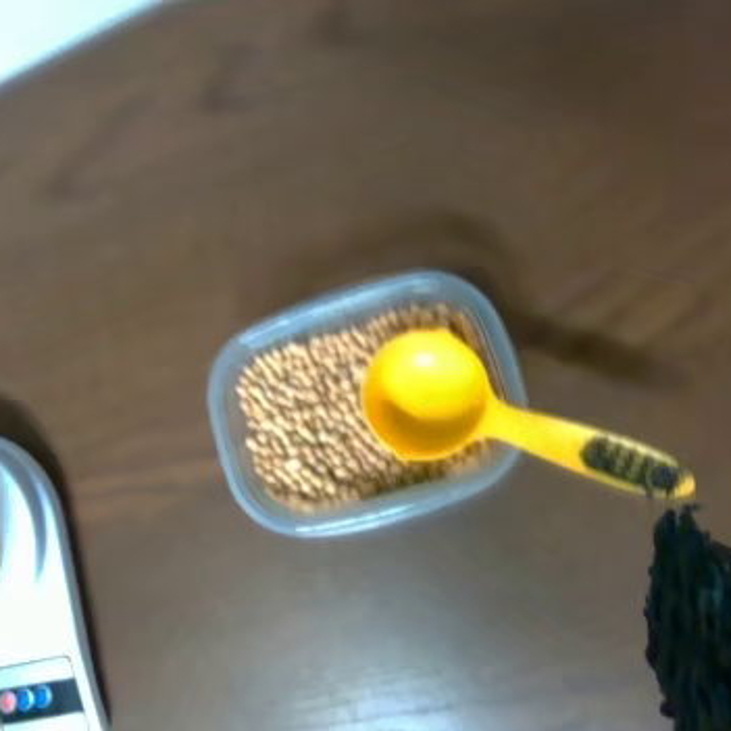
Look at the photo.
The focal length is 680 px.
Q1. camera to the scale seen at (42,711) distance pls
[cm] Tell me briefly.
A1. 44.2 cm or so.

Q2. need to line the fingers up with the yellow spoon, which way, left or right? Answer in a sentence.
A2. Pretty sure it's right.

Q3. In this picture, how far from the camera is the yellow spoon, in cm? Tell me briefly.
A3. 34.8 cm.

Q4. Moving forward 19 cm along where it's aimed, does the hand stay short of the bowl seen at (334,311)? (Y/N)
A4. Y

Q5. What move in the plane normal to the approach direction makes the tool tip face the scale head-on, in cm? Answer in a sentence.
A5. The move is 16.4 cm to the left and 31.6 cm down.

Q6. Determine the left-right offset of the bowl seen at (334,311) from the fingertips. [cm] Tell me briefly.
A6. Roughly 2.2 cm to the right.

